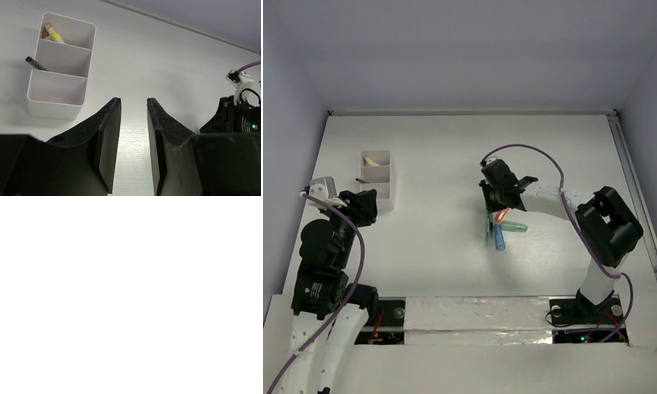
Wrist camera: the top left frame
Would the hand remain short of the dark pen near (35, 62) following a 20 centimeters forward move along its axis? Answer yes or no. no
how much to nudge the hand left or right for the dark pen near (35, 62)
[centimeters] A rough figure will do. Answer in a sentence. Compared with the fingertips, the dark pen near (35, 62) sits off to the side by 17 centimeters left.
